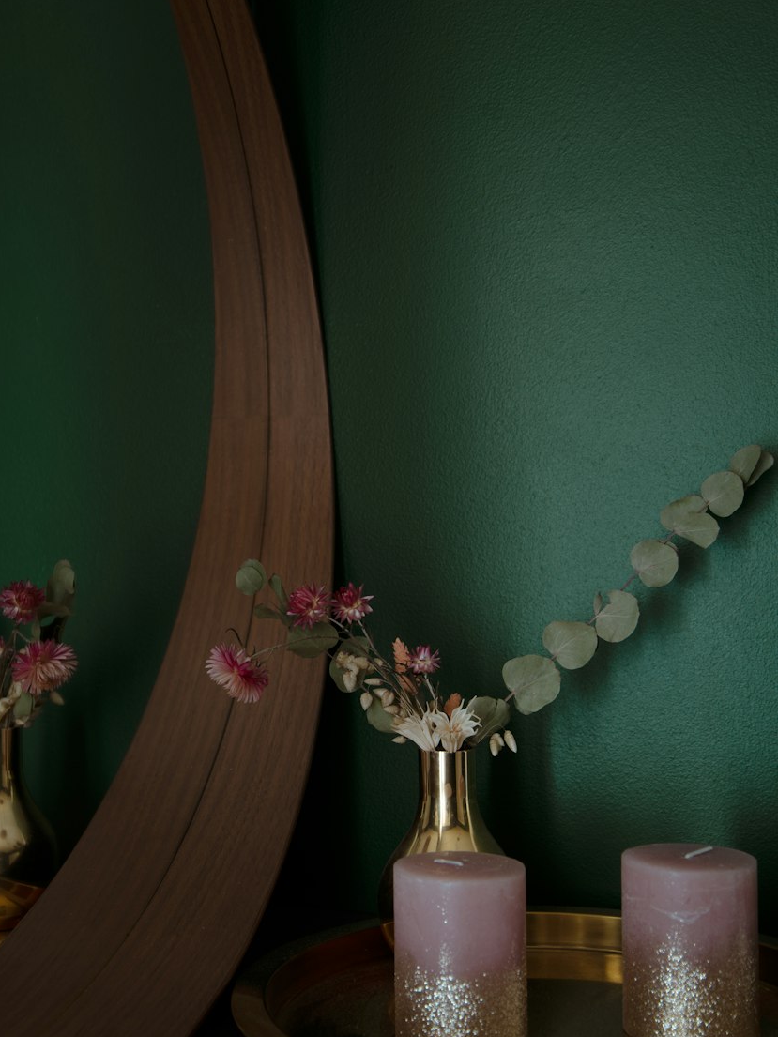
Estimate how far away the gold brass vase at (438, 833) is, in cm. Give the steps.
Edges: (451, 752), (391, 948)
Physical span ≈ 14.1 cm
Apparent span = √((451 − 391)² + (948 − 752)²) = 205 px
Focal length ≈ 1120 px
Distance from the camera = focal length × physical span ÷ apparent span = 1120 × 14.1 ÷ 205 = 77.0 cm
